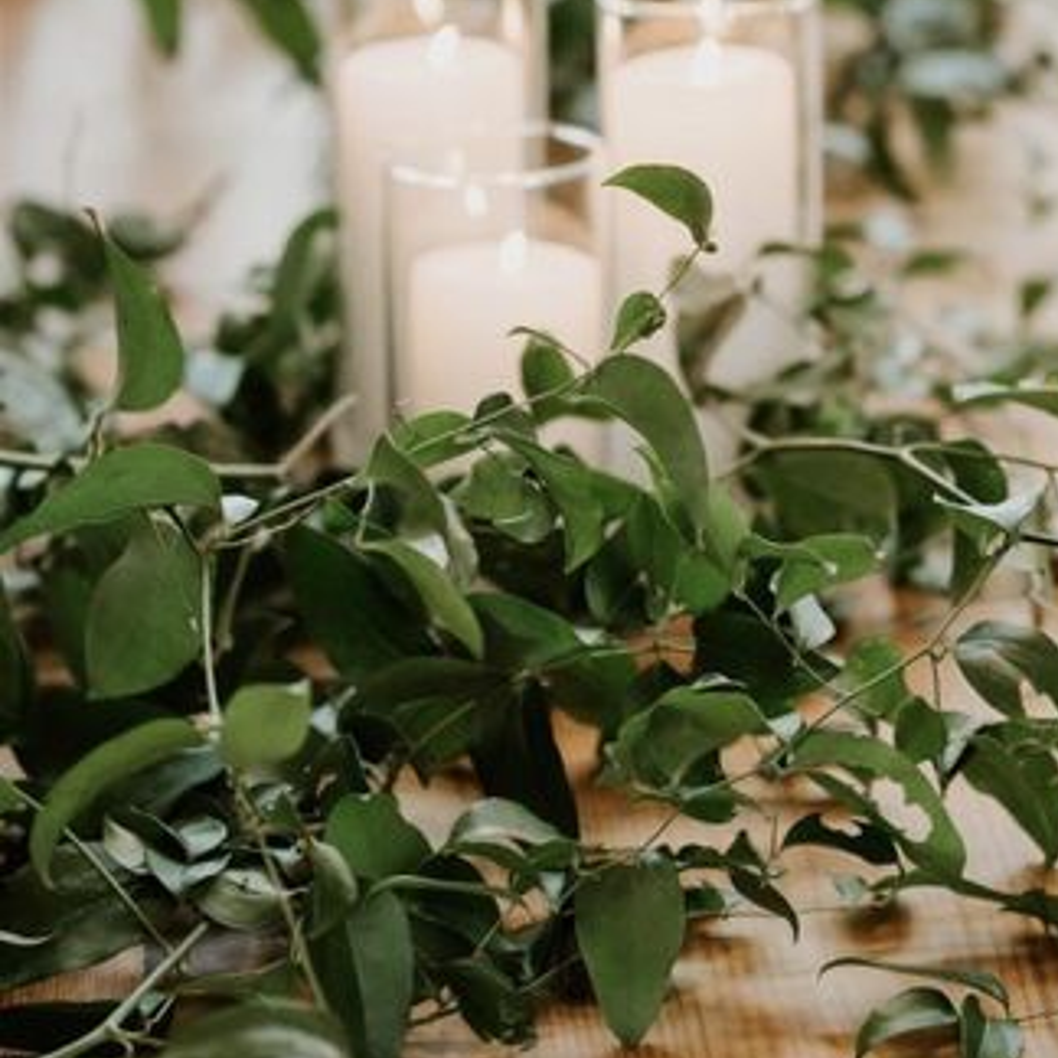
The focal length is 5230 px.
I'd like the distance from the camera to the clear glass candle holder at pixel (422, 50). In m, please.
2.05
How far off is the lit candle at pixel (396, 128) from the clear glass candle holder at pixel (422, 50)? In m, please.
0.04
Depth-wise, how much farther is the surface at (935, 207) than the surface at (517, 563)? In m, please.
0.64
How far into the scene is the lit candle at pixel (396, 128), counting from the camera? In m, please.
2.03
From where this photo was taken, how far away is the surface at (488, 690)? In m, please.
1.67
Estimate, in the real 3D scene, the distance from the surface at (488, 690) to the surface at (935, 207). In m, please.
0.79
